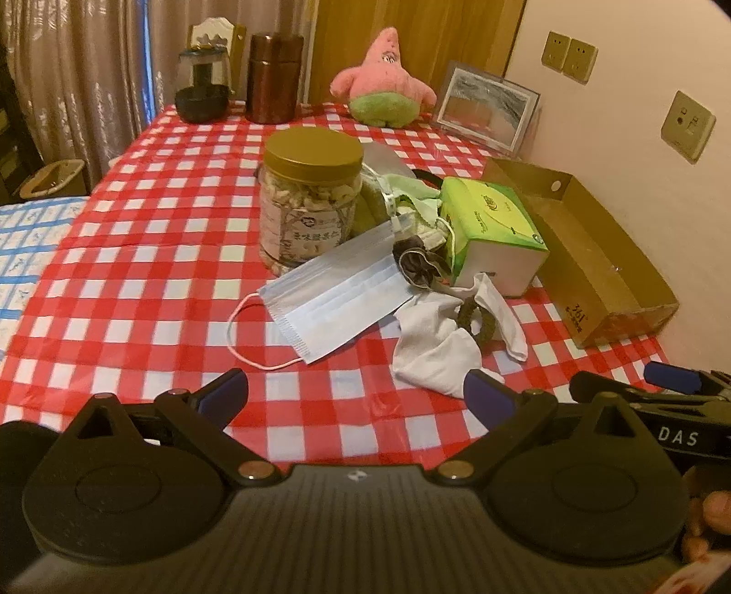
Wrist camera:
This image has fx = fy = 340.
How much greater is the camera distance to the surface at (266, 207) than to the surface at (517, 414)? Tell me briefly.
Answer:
It's 23.2 cm farther away.
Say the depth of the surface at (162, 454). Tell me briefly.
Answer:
I'd estimate 5.6 cm.
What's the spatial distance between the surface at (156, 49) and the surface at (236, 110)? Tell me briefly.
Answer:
I'd say 111.7 cm.
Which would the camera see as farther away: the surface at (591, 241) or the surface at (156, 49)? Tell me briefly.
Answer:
The surface at (156, 49), it's more distant.
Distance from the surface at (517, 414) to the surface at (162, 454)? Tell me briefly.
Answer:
They're about 8.5 cm apart.
